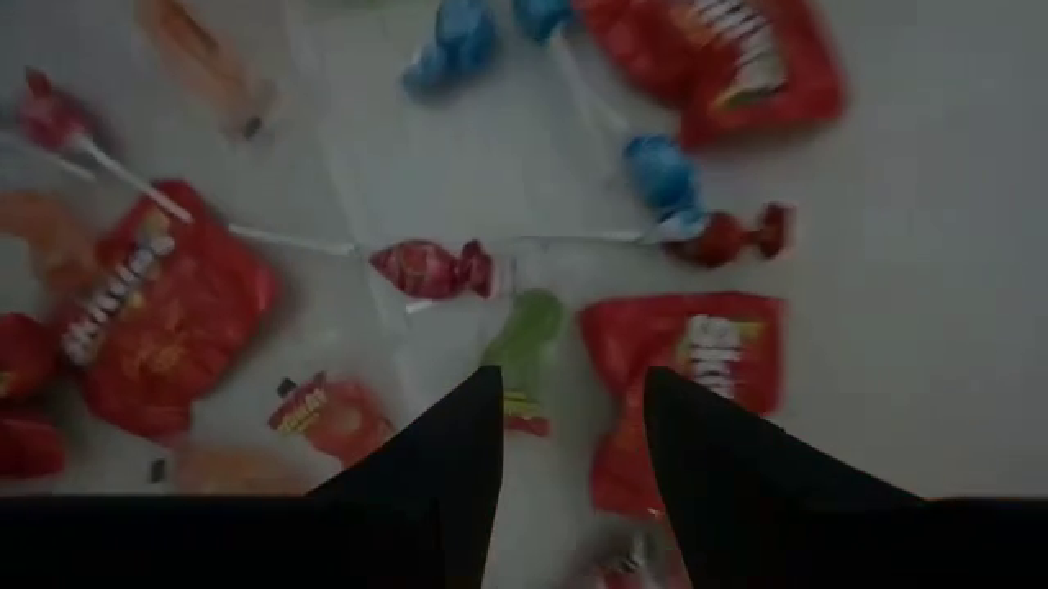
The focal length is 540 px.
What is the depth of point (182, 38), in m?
0.199
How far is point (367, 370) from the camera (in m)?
0.189
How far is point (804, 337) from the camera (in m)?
0.177
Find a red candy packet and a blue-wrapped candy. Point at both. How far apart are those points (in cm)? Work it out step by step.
Red candy packet: pixel (729, 58), depth ≈ 16.9 cm
Blue-wrapped candy: pixel (456, 56), depth ≈ 18.4 cm
Difference across the image ≈ 9.0 cm
Depth difference = 18.4 - 16.9 = 1.5 cm
Total distance = sqrt(difference across the image^2 + depth difference^2) = sqrt(9.0^2 + 1.5^2) = 9.1 cm
